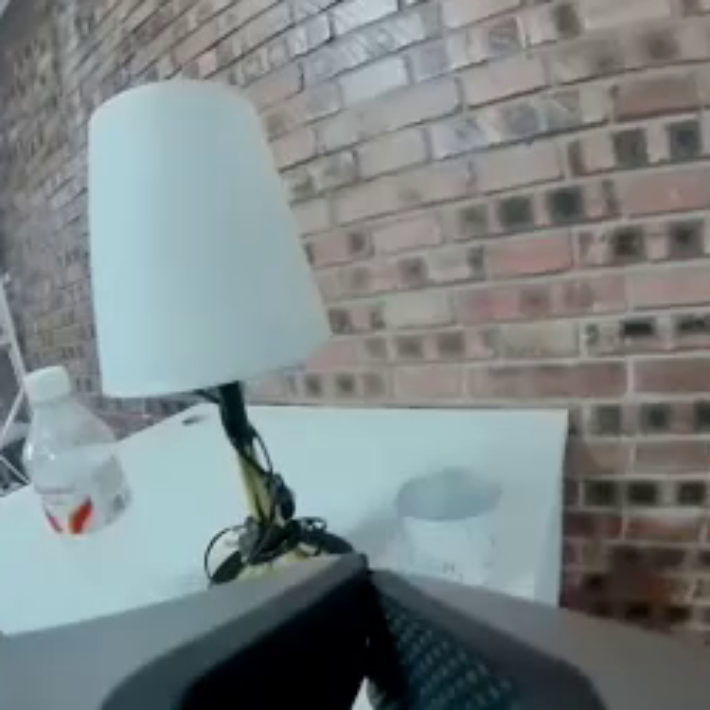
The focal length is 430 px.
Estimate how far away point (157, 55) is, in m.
0.797
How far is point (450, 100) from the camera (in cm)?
54.9
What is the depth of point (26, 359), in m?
1.627
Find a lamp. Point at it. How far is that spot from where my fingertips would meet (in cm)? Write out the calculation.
Where the fingertips would meet: pixel (329, 551), depth ≈ 10.7 cm
Lamp: pixel (197, 242), depth ≈ 21.4 cm
Ahead = object depth − fingertip depth = 21.4 − 10.7 = 10.7 cm
Right of the fingertips ≈ -7.7 cm
Down from the fingertips ≈ -11.0 cm
Total distance = √(ahead² + right² + down²) = √(10.7² + (-7.7)² + (-11.0)²) = 17.2 cm
